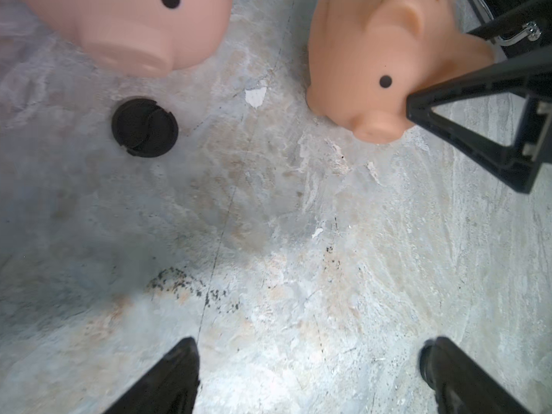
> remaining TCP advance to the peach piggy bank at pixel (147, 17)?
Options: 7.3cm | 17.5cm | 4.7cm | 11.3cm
7.3cm
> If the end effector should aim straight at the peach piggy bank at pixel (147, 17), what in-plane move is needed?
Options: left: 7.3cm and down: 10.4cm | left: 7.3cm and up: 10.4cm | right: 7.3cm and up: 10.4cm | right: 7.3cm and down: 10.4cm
left: 7.3cm and up: 10.4cm
